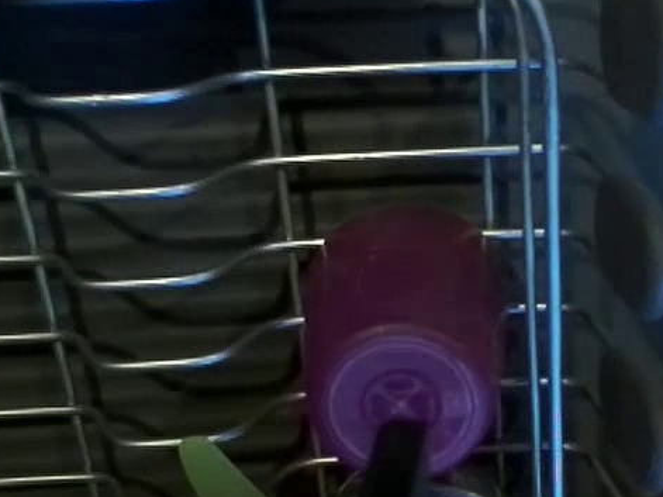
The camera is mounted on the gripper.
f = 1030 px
What's the z-distance of the upside-down purple cup at column 403, row 334 from the camera, in cm? Roughly is fine. Write numbers in words. Answer: thirty centimetres
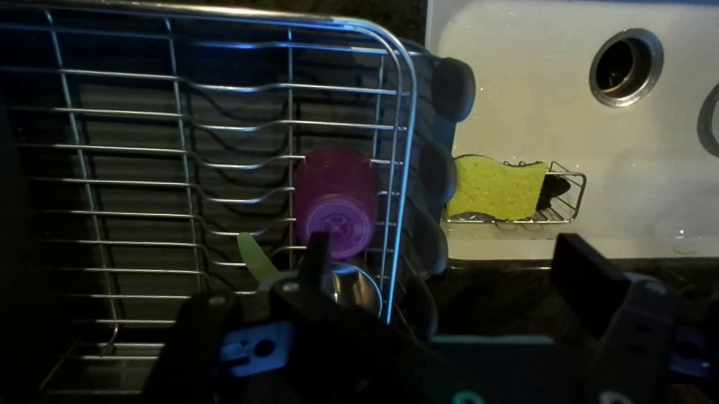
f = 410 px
What's the z-distance of the yellow sponge at column 497, row 188 from the camera, in cm? Roughly is fine. Write numbers in words. Answer: fifty centimetres
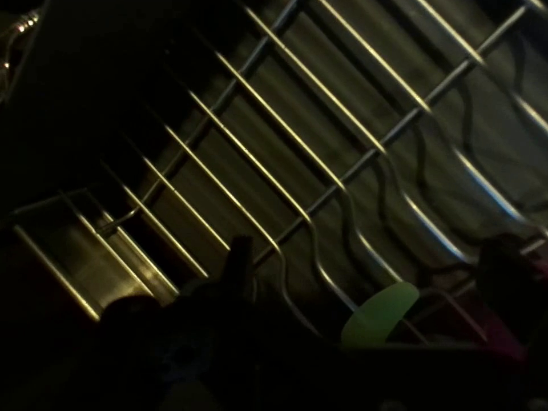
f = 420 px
What's the z-distance of the yellow knife at column 379, row 315 from the camera, in cm? Roughly is fine. Write numbers in words. Answer: twenty-one centimetres
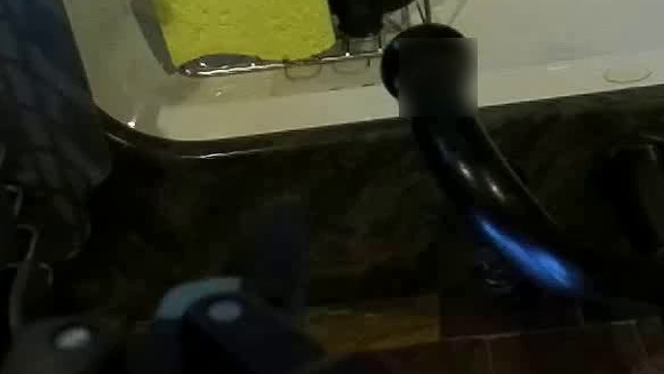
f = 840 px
What's the z-distance of pixel column 546, row 60 from the camera, in cm? Roughly is fine. Write numbers in words. Answer: fifty-nine centimetres
